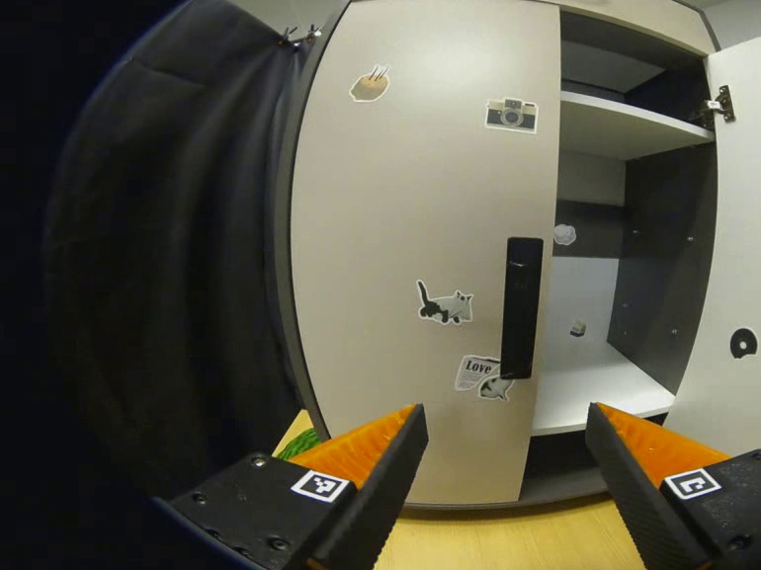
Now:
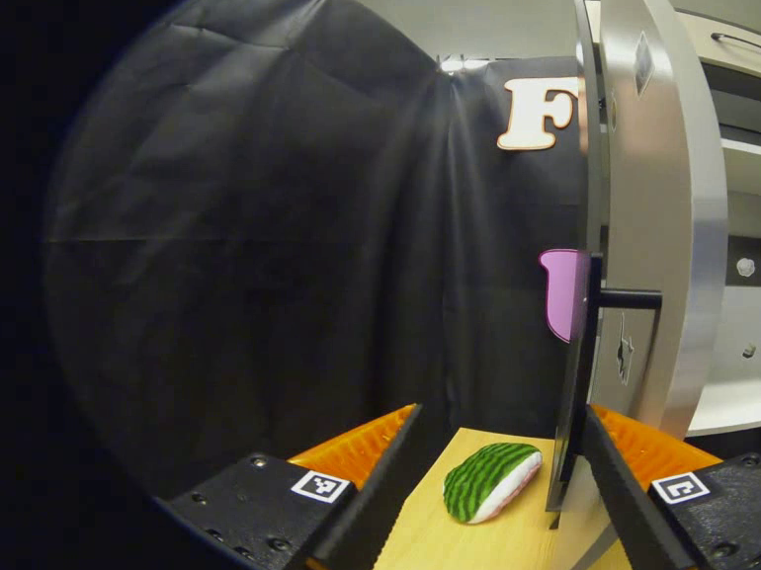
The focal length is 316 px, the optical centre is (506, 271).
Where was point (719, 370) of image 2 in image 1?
[549, 352]
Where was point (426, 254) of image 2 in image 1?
[243, 231]
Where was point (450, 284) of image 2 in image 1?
[270, 260]
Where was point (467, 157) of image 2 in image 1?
[289, 126]
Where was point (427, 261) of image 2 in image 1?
[244, 238]
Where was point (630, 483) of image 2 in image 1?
on the gripper
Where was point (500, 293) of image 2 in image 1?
hidden
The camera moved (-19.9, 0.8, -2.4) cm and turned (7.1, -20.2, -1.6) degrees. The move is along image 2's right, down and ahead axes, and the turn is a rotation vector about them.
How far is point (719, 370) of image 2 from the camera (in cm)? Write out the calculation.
Same point in image 1: (549, 352)
Lens distortion: too large to triangulate
Estimated depth ≈ 54.3 cm
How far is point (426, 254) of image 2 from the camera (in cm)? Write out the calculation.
Same point in image 1: (243, 231)
Lens distortion: too large to triangulate
Estimated depth ≈ 79.1 cm
